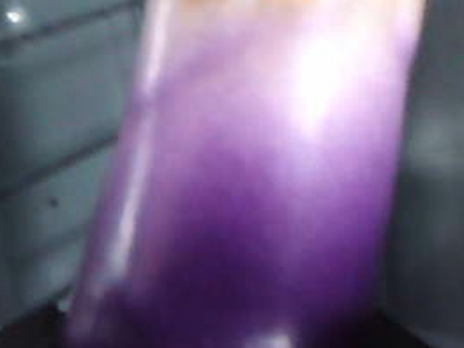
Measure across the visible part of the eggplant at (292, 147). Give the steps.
Actual size ≈ 3.7 cm
Edge pixels: (124, 126), (396, 161)
Size in pixels = sqrt((396 - 124)^2 + (161 - 126)^2) = 274 px
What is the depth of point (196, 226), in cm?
9.7
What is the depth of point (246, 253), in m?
0.10
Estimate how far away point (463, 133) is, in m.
0.27
